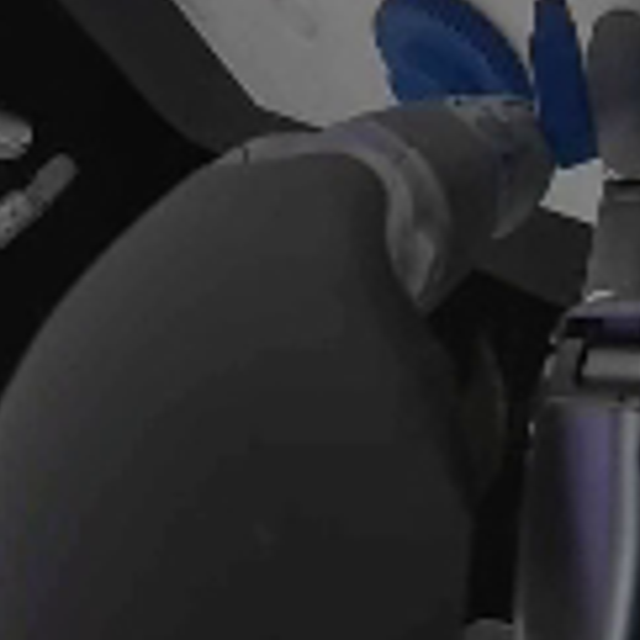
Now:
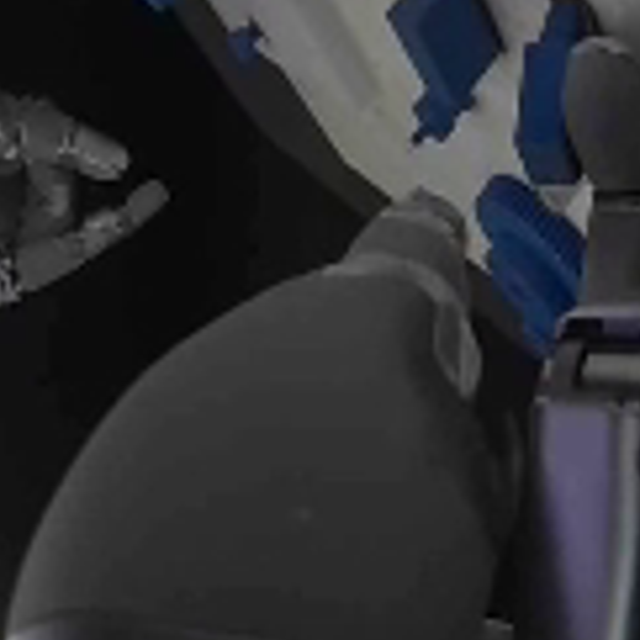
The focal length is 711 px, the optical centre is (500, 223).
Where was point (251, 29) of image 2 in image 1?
out of view
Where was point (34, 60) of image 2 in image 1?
out of view
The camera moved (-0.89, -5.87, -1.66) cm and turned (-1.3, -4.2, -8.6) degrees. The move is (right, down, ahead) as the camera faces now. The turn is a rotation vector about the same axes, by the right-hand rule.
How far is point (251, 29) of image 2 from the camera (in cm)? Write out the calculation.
Match in image 1: out of view, so can't triangulate
Estimated depth ≈ 31.6 cm
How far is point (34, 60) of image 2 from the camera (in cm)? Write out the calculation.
Match in image 1: out of view, so can't triangulate
Estimated depth ≈ 110.9 cm
